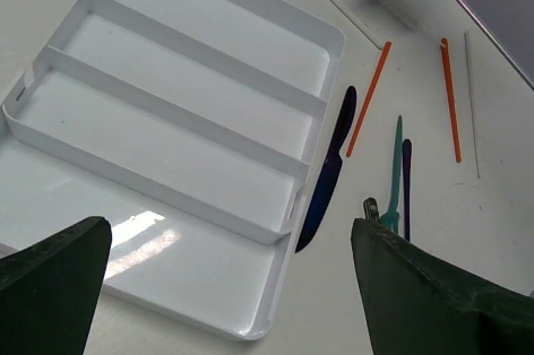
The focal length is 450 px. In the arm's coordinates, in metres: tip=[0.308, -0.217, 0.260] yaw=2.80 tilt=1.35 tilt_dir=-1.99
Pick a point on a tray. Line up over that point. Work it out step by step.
Tray: pixel (166, 118)
Spot straight below the gripper: (143, 324)
Gap right in the picture: about 0.001 m
Gap up in the picture: about 0.188 m
Picture right, in the arm's axes = (cos(yaw), sin(yaw)) = (cos(2.80), sin(2.80)) = (-0.942, 0.335)
Picture up, in the arm's axes = (-sin(yaw), cos(yaw)) = (-0.335, -0.942)
Move = gap right * picture right + gap up * picture up = 0.001 * (-0.942, 0.335) + 0.188 * (-0.335, -0.942) = (-0.064, -0.177) m
New position = tip + move = (0.308, -0.217) + (-0.064, -0.177) = (0.244, -0.394) m
Length of the move = sqrt((-0.064)^2 + (-0.177)^2) = 0.188 m
Lined up before the move (within 0.02 m)? 0.188 >= 0.02, so no
